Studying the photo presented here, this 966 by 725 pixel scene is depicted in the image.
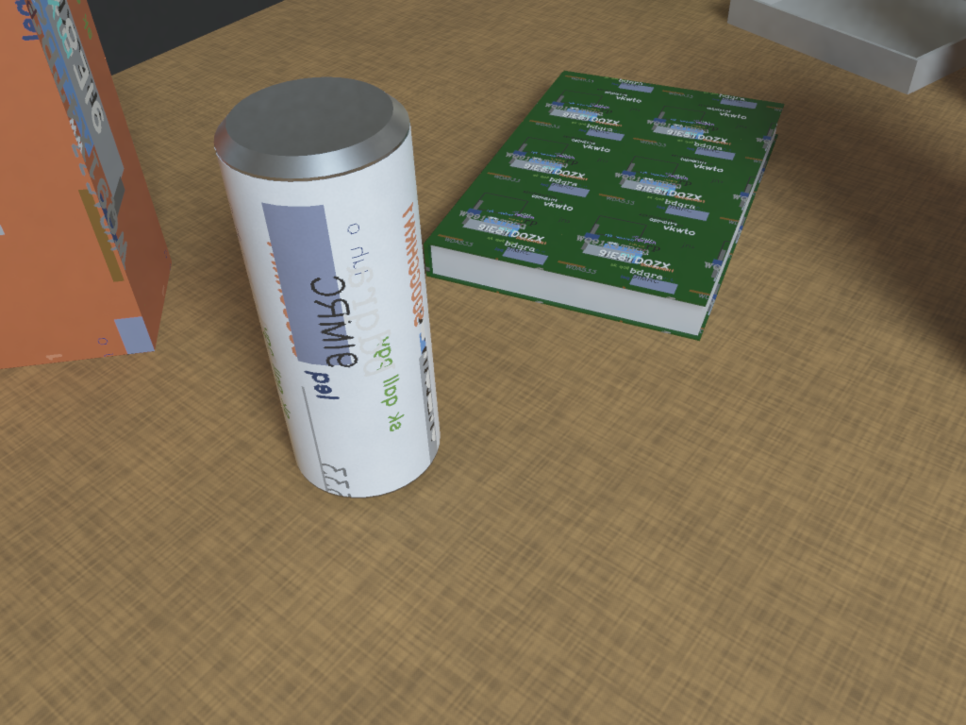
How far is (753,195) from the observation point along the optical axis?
0.45 metres

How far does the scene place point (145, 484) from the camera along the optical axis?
0.33m

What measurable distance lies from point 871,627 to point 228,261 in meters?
0.31

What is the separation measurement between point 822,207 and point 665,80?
15.3cm

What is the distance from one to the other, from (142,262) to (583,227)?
18.9 cm

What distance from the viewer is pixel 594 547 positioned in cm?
29.9

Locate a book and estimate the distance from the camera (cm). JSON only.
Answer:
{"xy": [613, 202], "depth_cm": 41.7}

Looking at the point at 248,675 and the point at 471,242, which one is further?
the point at 471,242

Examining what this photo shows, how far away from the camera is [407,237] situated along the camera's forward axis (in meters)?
0.26

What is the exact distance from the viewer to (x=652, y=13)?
24.61 inches

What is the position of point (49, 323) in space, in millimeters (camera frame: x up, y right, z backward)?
(16, -173, -362)

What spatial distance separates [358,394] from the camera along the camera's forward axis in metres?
0.28

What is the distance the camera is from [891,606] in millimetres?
279

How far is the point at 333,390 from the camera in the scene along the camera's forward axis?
277 millimetres

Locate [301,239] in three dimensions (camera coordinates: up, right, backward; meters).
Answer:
(0.033, -0.048, -0.240)

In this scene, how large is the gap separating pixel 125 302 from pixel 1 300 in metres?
0.05

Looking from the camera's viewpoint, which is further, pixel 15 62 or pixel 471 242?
pixel 471 242
